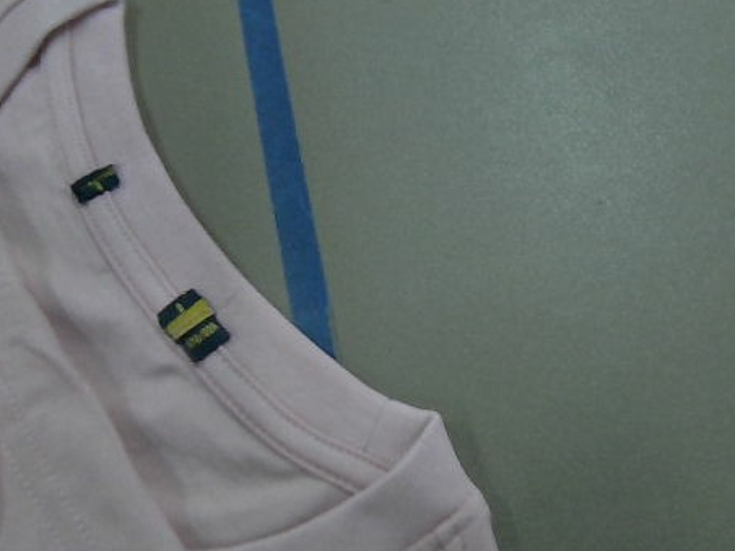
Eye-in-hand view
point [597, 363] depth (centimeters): 17.9
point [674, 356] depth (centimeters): 17.7
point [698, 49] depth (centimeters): 20.5
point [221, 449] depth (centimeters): 18.0
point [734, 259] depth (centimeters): 18.4
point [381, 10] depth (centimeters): 22.1
